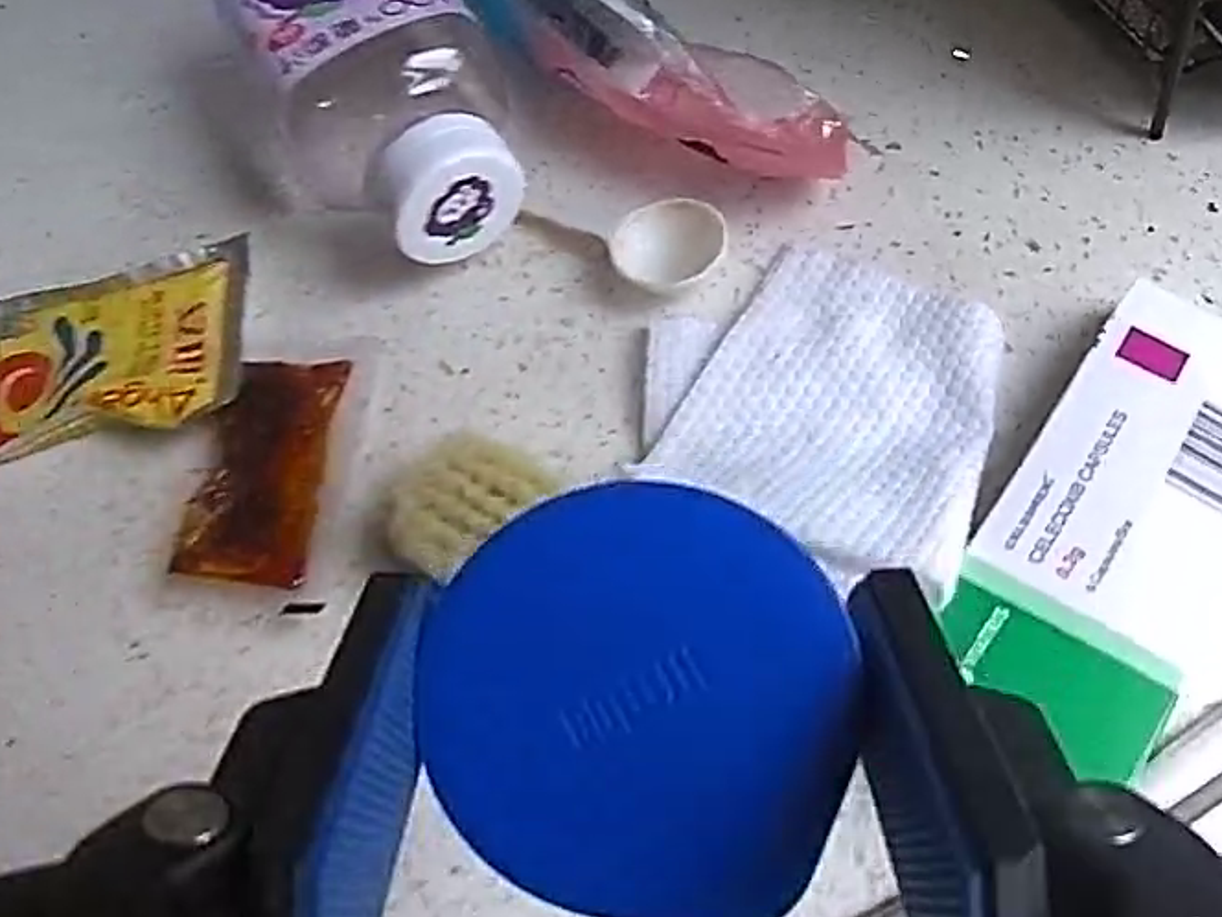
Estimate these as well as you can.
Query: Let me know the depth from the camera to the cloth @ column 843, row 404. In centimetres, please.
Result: 27.3 centimetres
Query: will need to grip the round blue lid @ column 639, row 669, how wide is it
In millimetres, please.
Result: 43 millimetres
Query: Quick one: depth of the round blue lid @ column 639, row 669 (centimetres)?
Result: 10.4 centimetres
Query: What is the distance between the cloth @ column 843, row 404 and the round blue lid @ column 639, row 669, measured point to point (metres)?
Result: 0.177 metres
